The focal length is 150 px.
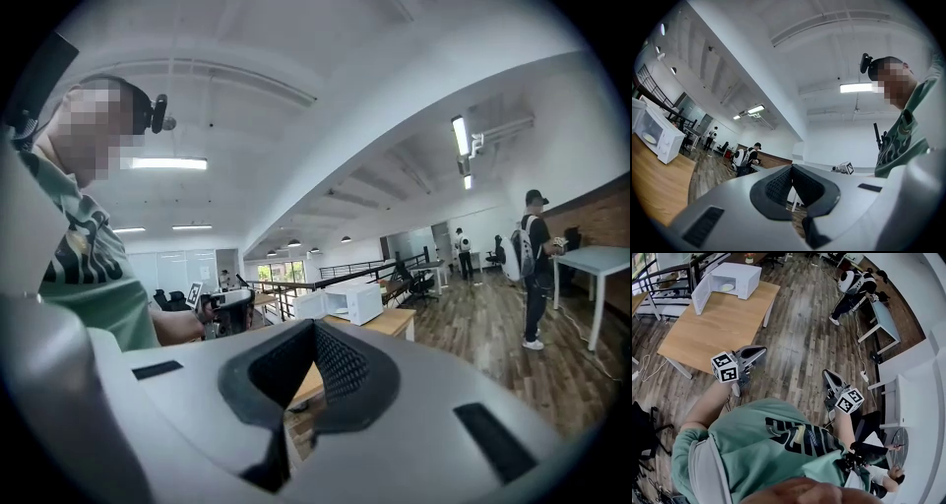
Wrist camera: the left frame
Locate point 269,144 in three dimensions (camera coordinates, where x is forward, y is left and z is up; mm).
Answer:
(2506, 926, 2062)

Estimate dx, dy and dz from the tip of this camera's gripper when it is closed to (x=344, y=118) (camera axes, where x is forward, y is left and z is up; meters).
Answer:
(1.140, -0.295, 1.413)

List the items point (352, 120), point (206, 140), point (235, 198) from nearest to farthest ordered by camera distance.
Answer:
point (352, 120) < point (206, 140) < point (235, 198)

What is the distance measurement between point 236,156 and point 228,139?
1.716 feet

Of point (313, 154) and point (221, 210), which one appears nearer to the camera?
point (313, 154)

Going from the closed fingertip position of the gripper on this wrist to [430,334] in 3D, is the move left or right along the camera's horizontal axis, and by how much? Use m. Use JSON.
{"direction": "right", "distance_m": 1.655}

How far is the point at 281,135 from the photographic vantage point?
2357mm

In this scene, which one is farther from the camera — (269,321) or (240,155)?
(269,321)

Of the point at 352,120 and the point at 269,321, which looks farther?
the point at 269,321

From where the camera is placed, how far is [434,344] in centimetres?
142.7

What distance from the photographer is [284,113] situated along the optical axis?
189.3 centimetres

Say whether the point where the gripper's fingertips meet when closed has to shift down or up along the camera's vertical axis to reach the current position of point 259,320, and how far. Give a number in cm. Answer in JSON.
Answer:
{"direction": "down", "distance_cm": 181.0}

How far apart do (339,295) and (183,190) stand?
15.484 ft

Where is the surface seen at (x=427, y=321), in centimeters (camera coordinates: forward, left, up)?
(202.9, -188.4, -122.7)

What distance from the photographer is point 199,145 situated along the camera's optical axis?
2002mm

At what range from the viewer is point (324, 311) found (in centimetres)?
131.2

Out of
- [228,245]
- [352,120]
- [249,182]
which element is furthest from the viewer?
[228,245]

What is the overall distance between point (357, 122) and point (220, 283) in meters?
5.989

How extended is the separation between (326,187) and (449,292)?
12.705 ft

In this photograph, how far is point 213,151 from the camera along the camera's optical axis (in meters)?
2.287

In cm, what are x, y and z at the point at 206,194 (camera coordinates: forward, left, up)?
(363.6, 322.0, 159.8)

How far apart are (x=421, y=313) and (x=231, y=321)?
3.213 m

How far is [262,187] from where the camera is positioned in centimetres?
327.5

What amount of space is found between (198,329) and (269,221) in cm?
287.7

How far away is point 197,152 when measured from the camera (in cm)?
216.2

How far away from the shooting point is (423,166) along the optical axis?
3.356 meters

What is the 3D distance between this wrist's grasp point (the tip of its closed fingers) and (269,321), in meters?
3.760
